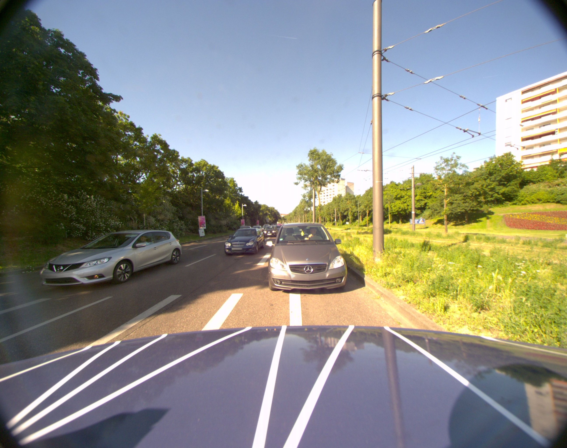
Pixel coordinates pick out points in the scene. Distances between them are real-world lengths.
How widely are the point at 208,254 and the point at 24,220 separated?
34.8ft

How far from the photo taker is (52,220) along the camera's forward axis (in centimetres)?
1256

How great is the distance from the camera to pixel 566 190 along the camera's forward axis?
30.8 m

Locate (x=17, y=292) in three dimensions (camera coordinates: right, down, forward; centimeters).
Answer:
(-769, 190, 573)

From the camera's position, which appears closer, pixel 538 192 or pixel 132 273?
pixel 132 273

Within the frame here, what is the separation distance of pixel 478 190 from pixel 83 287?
45284 mm

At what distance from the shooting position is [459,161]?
18119 mm

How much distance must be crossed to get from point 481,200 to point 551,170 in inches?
610

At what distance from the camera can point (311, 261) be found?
168 inches

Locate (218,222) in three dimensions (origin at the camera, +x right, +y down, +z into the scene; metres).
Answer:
(-13.72, -0.72, 41.55)

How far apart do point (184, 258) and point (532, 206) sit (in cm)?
5155

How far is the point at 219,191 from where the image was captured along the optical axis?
29555 millimetres

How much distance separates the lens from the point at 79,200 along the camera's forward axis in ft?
50.5

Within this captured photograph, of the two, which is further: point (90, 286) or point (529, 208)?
point (529, 208)

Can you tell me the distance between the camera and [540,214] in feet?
98.1

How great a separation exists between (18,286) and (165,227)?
14.9 metres

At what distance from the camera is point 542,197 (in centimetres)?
3251

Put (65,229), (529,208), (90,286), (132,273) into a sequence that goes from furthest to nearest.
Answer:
(529,208), (65,229), (132,273), (90,286)

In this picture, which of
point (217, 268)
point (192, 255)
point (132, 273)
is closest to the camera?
point (132, 273)

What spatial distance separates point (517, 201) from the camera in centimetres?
3483

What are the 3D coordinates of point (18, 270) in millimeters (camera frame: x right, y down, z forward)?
(-10647, 1787, 7959)

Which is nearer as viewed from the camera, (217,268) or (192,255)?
(217,268)

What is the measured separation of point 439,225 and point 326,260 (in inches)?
1762
